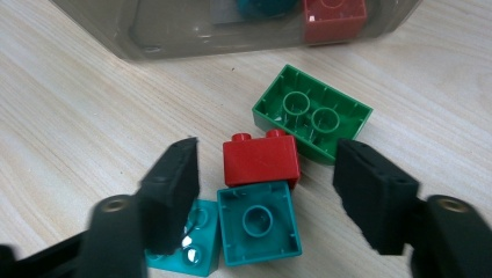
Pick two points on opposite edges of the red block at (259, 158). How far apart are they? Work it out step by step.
Actual size ≈ 3.2 cm
Edges: (224, 158), (298, 158)
Apparent size = 298 − 224 = 74 px
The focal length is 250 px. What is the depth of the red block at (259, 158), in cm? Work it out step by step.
Distance from the camera = focal length × actual size ÷ apparent size = 250 × 3.2 ÷ 74 = 10.8 cm
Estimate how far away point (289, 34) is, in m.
0.160
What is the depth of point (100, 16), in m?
0.127
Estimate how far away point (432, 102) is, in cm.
14.0
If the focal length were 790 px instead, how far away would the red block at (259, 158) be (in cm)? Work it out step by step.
Distance from the camera = focal length × actual size ÷ apparent size = 790 × 3.2 ÷ 74 = 34.2 cm
